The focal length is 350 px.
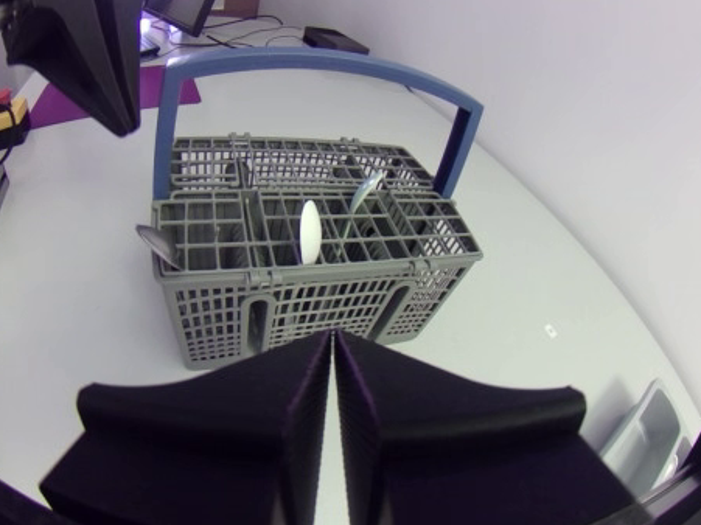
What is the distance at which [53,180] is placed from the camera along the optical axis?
32.8cm

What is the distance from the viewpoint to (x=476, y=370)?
322 millimetres

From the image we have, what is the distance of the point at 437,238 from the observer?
24.1 cm

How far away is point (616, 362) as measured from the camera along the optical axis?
0.378 meters

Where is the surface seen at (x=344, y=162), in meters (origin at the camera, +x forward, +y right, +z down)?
(0.289, -0.005, -0.084)

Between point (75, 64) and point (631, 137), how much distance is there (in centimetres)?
69.8

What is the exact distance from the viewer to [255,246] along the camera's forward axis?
19.5 cm

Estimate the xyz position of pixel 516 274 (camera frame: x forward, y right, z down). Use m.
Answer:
(0.443, 0.226, 0.018)

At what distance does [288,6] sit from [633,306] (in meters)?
1.749

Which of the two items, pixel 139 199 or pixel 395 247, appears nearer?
pixel 395 247

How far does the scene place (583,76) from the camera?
1.552 ft

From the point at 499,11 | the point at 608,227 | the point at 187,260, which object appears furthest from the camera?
the point at 499,11

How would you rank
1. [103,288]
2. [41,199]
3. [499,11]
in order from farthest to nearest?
[499,11] > [41,199] > [103,288]

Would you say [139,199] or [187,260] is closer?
[187,260]

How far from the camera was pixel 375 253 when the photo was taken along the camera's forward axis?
230 mm

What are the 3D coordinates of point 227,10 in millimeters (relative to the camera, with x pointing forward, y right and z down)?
(1566, -699, -1452)

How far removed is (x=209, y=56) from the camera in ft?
0.506

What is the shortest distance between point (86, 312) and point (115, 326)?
35 mm

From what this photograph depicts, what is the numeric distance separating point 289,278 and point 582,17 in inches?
26.91

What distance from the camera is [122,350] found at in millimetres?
238

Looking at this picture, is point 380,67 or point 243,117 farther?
point 243,117

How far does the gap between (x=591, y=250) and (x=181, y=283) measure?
667 mm

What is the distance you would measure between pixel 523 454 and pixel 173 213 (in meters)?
0.210
